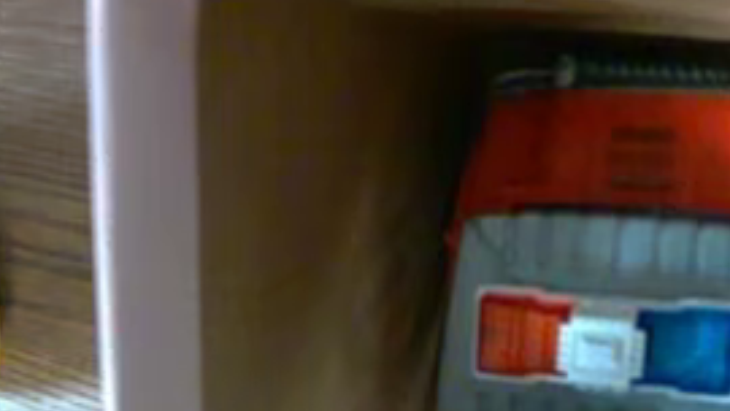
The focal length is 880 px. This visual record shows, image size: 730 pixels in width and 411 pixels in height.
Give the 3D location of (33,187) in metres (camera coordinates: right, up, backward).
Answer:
(-0.073, 0.003, -0.213)

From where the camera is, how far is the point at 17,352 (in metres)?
0.22

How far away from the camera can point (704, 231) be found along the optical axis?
0.317ft

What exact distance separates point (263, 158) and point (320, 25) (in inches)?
0.76

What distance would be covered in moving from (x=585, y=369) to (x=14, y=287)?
16.0cm

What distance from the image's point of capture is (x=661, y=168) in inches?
4.19

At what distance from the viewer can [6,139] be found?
0.704 feet

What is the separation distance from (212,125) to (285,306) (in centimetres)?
2.6

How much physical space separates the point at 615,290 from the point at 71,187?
0.14 metres

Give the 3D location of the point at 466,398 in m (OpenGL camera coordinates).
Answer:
(0.012, -0.023, -0.104)

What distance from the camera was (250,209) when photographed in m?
0.11

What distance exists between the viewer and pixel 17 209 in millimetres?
216

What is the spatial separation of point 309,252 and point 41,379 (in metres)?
0.13

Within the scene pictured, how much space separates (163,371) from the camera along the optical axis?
0.10 metres

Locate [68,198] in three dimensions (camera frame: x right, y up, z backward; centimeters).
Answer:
(-6.4, 0.1, -21.0)

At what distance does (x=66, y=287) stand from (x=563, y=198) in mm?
140

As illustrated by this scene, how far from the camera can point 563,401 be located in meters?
0.10

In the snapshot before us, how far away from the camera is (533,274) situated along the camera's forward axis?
10.2cm

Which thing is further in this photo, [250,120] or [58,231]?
[58,231]
